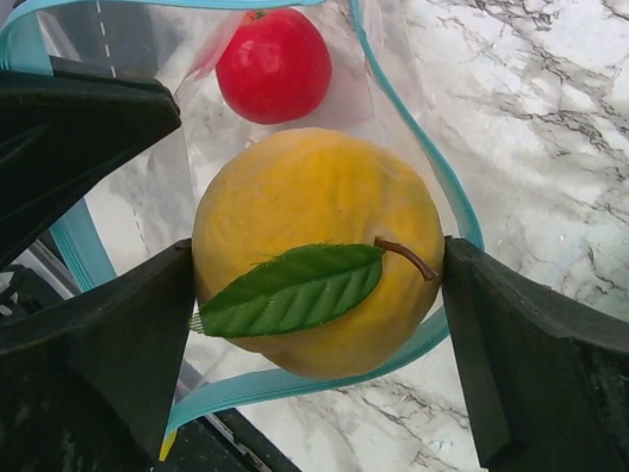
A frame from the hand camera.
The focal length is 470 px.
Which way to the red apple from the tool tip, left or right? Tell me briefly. Left!
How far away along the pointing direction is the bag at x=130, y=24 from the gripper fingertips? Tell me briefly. 27.9 cm ahead.
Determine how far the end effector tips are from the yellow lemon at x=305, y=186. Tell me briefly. The yellow lemon at x=305, y=186 is 3.7 cm away.
